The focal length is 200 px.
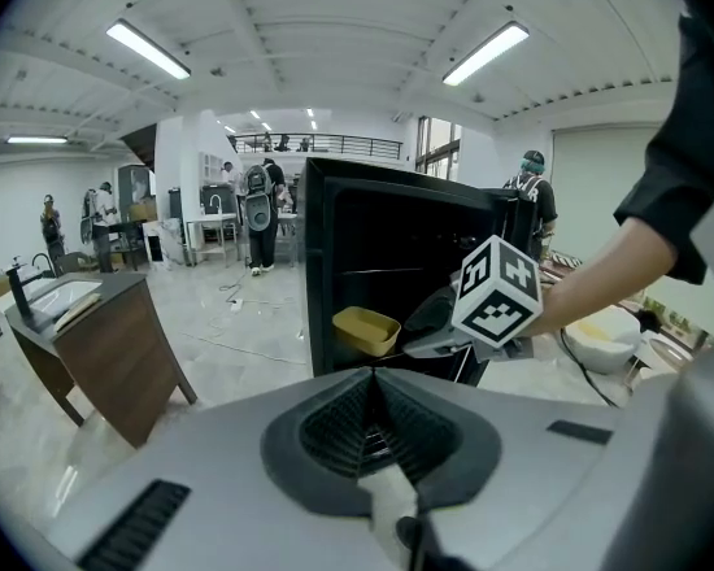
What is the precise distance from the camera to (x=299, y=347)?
1.405 meters

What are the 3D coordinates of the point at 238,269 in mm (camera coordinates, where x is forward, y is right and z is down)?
(2690, -1778, -228)

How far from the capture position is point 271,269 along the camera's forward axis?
277.3 cm

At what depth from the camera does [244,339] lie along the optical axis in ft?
4.618

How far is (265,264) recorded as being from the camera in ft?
8.637

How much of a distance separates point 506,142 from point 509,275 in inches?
164.98

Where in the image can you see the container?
(365,327)

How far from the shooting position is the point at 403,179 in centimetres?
23.3

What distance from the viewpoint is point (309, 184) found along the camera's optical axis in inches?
7.96

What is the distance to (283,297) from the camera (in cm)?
204.0

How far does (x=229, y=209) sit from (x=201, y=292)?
1.590m

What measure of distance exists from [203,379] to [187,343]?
452 millimetres

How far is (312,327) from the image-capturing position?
0.279 metres

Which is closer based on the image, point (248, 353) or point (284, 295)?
point (248, 353)

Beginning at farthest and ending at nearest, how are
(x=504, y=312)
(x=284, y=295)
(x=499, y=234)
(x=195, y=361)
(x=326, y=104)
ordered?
1. (x=326, y=104)
2. (x=284, y=295)
3. (x=195, y=361)
4. (x=499, y=234)
5. (x=504, y=312)

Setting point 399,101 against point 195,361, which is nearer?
point 195,361

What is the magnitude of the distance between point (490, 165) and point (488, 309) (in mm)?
4333

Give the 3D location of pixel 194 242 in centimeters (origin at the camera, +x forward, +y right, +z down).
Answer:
(264.1, -265.8, -67.5)
